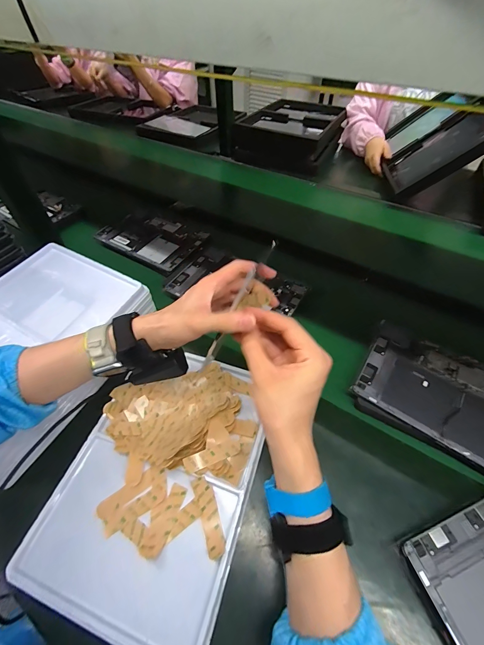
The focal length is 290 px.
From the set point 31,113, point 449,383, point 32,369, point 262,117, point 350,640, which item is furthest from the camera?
point 31,113

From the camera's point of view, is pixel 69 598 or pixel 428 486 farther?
pixel 428 486

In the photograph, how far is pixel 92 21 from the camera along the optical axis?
0.236 metres

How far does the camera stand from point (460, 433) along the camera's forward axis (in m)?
0.432

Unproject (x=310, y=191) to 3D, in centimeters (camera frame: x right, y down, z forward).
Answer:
(22.1, -43.2, 91.2)

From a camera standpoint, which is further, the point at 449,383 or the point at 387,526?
the point at 449,383

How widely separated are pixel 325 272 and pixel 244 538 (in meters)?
0.515

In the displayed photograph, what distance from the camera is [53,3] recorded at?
9.19 inches

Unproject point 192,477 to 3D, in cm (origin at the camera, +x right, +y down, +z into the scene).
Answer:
(-6.6, 20.1, 41.7)

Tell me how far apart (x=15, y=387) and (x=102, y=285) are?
0.741 feet

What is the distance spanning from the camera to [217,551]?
37.2cm

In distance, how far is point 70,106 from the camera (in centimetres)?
136.0

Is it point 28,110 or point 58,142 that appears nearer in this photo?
point 58,142

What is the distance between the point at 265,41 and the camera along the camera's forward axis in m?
0.177

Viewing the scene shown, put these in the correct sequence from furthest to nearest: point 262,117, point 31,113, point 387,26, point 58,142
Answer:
point 31,113 → point 58,142 → point 262,117 → point 387,26

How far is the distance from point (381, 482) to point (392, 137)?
3.666 feet

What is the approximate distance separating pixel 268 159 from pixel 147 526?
103.2 cm

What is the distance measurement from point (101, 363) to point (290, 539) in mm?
252

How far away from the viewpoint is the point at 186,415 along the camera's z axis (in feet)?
1.491

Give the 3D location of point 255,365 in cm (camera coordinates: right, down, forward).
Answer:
(1.2, 3.8, 28.5)

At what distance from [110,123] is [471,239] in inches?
56.84

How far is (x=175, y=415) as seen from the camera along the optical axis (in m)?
0.456

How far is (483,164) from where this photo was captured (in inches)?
37.41
